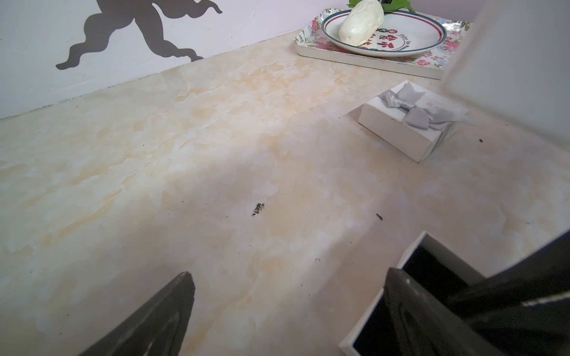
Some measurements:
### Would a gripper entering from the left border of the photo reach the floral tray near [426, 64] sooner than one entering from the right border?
No

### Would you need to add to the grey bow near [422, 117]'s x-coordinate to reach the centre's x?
No

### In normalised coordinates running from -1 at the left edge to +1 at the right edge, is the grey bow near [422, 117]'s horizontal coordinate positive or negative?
Positive

